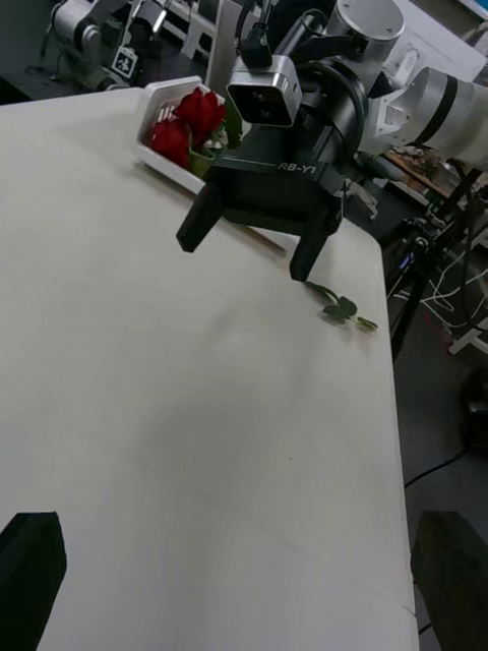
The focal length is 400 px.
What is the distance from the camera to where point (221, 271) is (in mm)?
582

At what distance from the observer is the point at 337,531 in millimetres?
371

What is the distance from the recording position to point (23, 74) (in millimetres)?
2072

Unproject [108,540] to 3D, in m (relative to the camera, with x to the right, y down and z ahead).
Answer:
(-0.093, 0.150, 0.275)

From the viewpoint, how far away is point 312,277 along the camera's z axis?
0.717 m

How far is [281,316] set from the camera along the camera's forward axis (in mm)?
576

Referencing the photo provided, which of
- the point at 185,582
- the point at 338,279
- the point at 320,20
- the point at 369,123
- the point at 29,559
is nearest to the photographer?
the point at 29,559

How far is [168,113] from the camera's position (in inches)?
28.43

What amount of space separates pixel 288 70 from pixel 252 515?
0.341 meters

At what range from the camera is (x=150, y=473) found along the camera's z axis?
323mm

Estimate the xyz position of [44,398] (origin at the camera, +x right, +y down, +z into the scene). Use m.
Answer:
(-0.161, 0.059, 0.323)

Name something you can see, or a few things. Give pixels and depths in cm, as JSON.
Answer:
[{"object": "red flowers", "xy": [189, 121], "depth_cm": 72.5}]

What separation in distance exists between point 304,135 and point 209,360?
0.804 ft

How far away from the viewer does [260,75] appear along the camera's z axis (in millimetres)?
256

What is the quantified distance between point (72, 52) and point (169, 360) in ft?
6.608

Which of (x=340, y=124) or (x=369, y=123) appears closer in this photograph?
(x=340, y=124)

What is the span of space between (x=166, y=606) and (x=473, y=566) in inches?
9.89

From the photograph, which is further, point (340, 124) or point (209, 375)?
point (209, 375)
